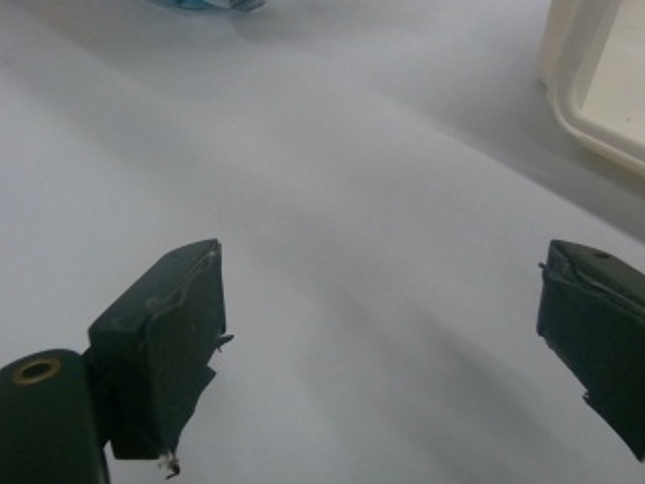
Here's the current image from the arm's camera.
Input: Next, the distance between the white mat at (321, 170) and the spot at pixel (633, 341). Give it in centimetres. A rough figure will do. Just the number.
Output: 12
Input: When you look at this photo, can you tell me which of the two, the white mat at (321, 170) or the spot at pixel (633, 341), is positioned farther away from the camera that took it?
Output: white mat at (321, 170)
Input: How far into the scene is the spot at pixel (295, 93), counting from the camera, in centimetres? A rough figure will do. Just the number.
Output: 20
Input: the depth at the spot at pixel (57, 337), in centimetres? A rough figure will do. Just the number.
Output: 14
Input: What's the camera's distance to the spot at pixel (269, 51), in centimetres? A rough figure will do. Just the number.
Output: 22
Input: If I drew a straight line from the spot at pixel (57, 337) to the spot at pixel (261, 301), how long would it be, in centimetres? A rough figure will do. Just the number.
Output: 6
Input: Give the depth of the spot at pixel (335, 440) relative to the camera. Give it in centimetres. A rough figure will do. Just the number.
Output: 12
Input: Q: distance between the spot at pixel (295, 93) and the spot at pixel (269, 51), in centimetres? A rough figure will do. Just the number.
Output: 4
